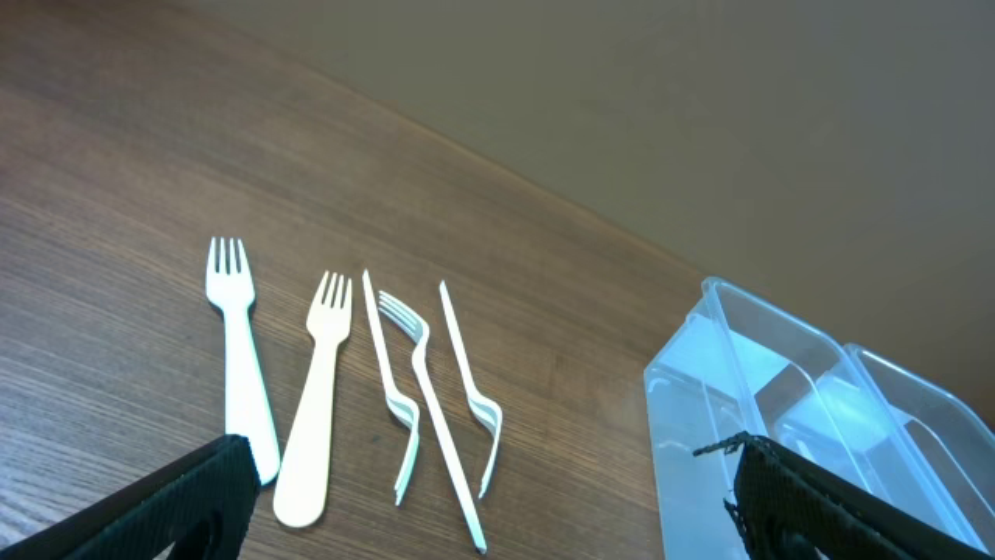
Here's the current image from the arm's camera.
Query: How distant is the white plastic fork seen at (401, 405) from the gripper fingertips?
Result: ~204 millimetres
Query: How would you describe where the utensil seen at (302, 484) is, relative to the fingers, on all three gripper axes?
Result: Left by 91 millimetres, down by 115 millimetres, forward by 97 millimetres
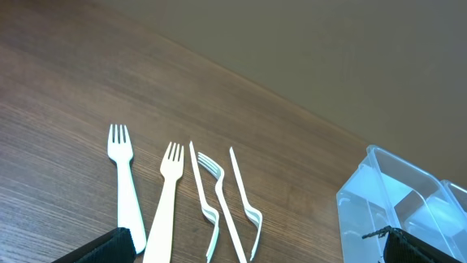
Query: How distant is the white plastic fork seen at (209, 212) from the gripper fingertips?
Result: ~204 millimetres
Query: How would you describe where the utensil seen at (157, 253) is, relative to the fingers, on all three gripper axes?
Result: Left by 91 millimetres, down by 115 millimetres, forward by 97 millimetres
